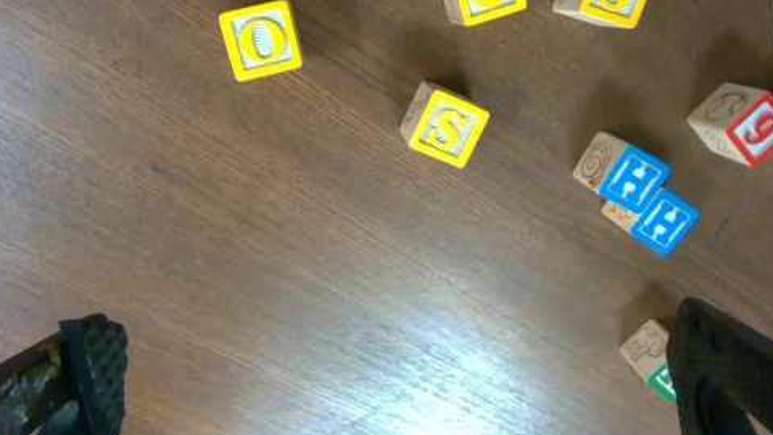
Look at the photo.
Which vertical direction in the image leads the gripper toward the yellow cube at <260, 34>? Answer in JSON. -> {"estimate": "up"}
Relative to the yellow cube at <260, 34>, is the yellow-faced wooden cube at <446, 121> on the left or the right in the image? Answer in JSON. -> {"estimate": "right"}
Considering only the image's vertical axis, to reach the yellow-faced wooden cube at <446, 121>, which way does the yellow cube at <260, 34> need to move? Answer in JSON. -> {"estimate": "down"}
